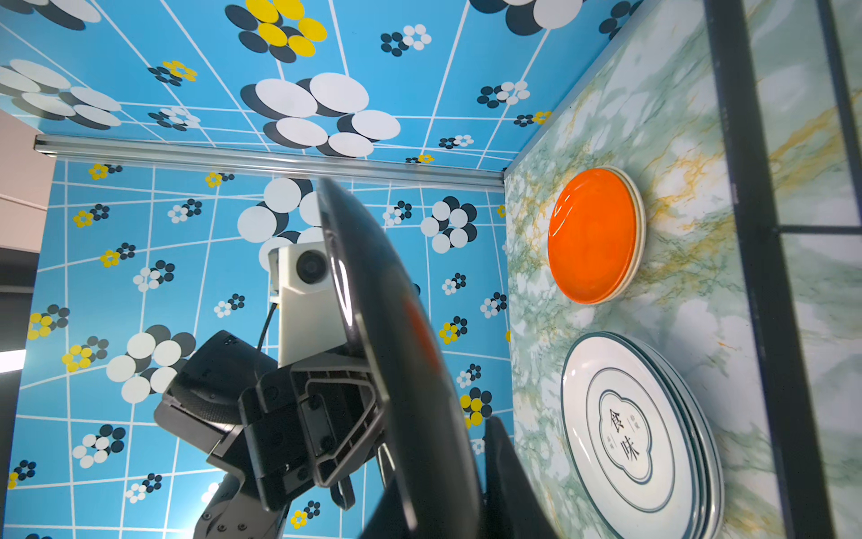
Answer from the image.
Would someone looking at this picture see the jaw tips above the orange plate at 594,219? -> No.
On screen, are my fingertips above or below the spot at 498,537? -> In the camera image, the fingertips are above the spot at 498,537.
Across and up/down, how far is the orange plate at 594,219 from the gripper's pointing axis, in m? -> You'd move 0.170 m right and 0.027 m down.
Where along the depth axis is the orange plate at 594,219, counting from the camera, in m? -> 0.356 m or so.
